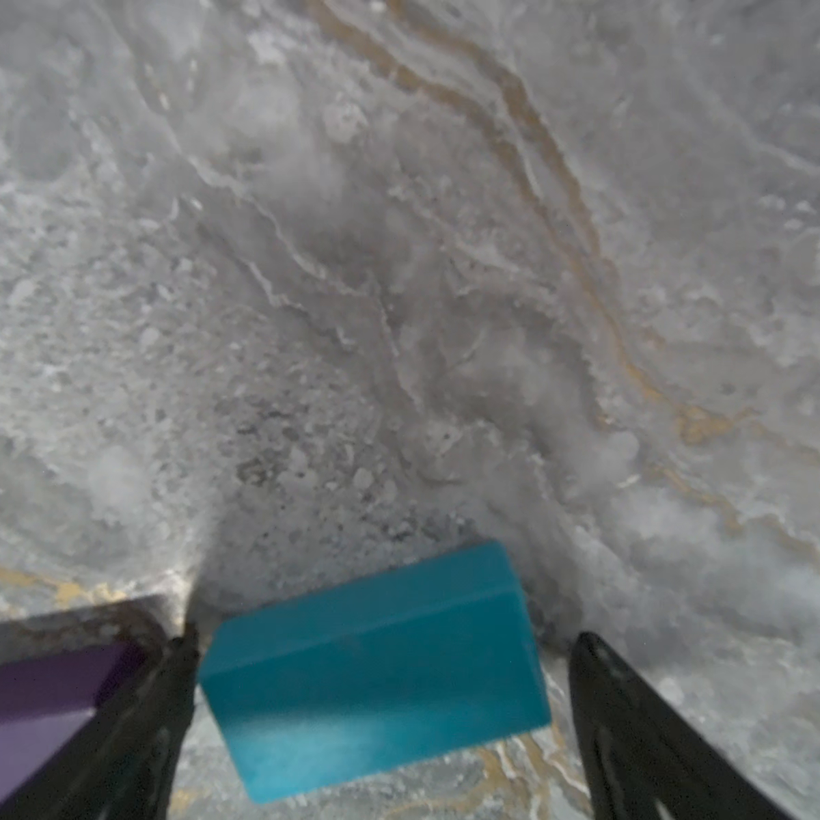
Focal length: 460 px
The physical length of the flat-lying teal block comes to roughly 6.0 centimeters.
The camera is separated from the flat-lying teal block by 8.3 centimeters.
